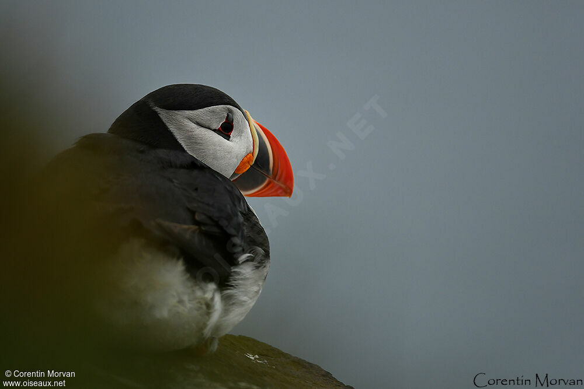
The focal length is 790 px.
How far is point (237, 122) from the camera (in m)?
0.629
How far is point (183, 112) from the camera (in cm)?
60.4
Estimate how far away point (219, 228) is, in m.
0.491
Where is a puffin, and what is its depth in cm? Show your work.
Position in the image: (171, 214)
Opposite edges: (155, 350), (186, 84)
Size in the image = √((186 − 155)² + (350 − 84)²) = 268 px
True size ≈ 16.5 cm
Depth = focal length × true size ÷ size in the image = 790 × 16.5 ÷ 268 = 48.6 cm
